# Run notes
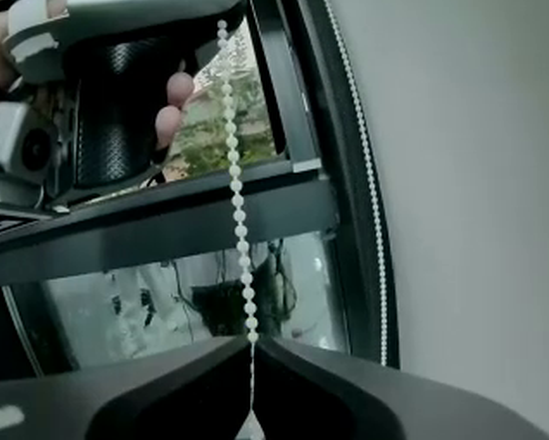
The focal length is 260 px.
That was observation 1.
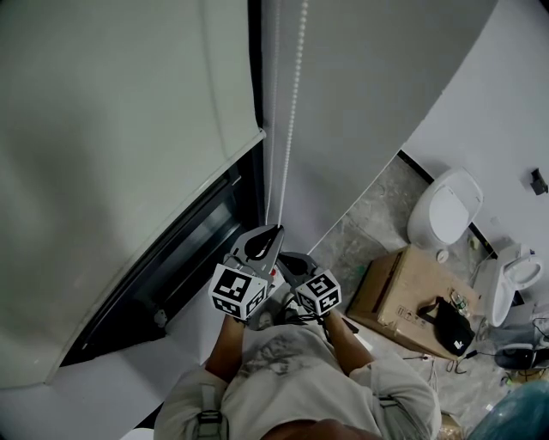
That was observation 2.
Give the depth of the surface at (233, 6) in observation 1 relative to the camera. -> Around 10.1 cm.
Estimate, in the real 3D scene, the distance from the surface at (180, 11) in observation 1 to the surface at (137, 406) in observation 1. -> My estimate is 14.6 cm.
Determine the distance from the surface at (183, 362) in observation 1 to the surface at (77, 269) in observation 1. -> Approximately 35.4 cm.
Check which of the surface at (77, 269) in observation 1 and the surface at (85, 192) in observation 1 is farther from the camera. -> Looks like the surface at (77, 269) in observation 1.
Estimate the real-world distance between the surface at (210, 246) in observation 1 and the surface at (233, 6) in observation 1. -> About 25.7 cm apart.
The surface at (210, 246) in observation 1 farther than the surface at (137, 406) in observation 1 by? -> I'd say 26.0 cm.
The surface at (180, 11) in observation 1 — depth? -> Estimated at 9.2 cm.
